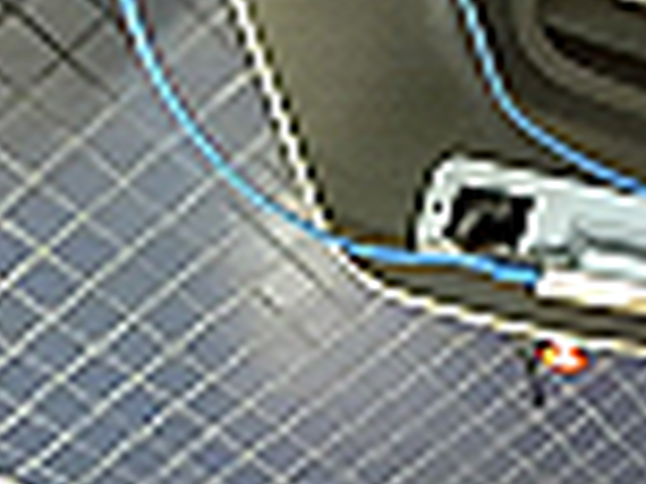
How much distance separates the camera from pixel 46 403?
829 millimetres

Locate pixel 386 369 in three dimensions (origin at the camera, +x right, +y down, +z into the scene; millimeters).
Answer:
(71, 140, 837)

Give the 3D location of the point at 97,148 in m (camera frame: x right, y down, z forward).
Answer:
(-0.195, -0.083, 0.708)

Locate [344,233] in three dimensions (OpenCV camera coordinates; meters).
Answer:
(0.011, -0.004, 0.372)

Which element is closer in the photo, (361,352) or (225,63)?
(225,63)

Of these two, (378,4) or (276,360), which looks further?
(276,360)

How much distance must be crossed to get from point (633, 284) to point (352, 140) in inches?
6.04

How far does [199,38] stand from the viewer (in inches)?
26.24

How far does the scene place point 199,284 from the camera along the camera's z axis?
0.773m

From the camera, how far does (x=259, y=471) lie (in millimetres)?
889

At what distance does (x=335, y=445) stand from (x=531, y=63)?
2.057ft

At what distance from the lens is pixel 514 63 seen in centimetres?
34.6

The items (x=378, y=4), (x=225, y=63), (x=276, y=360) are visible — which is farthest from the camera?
(x=276, y=360)

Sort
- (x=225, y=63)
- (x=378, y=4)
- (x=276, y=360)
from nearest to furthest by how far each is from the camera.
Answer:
(x=378, y=4) < (x=225, y=63) < (x=276, y=360)

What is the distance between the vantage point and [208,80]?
0.683 m

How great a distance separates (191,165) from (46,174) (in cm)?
12.3

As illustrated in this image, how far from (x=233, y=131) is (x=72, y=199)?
0.518ft

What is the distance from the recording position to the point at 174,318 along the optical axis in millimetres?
788

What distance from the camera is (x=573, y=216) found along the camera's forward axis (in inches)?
14.69

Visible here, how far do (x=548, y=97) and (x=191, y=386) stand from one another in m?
0.577

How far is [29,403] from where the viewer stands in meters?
0.828

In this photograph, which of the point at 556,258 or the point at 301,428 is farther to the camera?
the point at 301,428

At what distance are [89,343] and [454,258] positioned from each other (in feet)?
1.737
